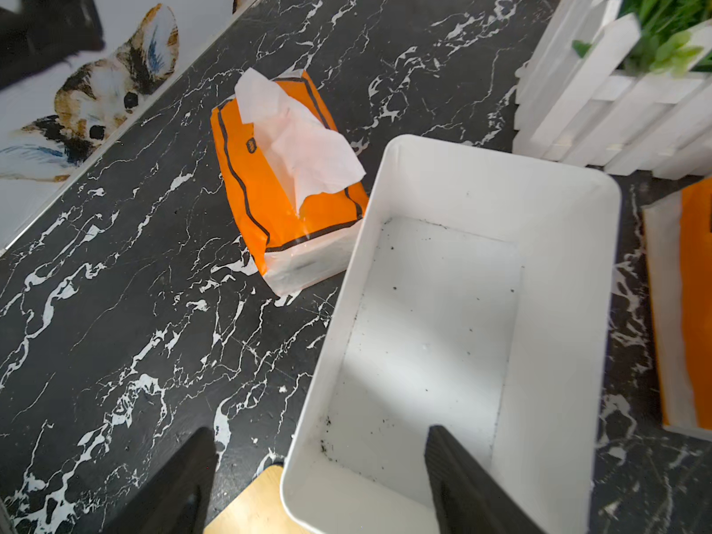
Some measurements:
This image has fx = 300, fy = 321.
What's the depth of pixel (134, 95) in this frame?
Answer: about 38.8 centimeters
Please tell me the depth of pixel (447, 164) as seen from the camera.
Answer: about 22.8 centimeters
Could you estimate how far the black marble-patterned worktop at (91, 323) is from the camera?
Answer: about 26.0 centimeters
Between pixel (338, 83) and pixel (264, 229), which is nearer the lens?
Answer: pixel (264, 229)
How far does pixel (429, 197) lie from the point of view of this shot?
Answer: about 25.8 centimeters
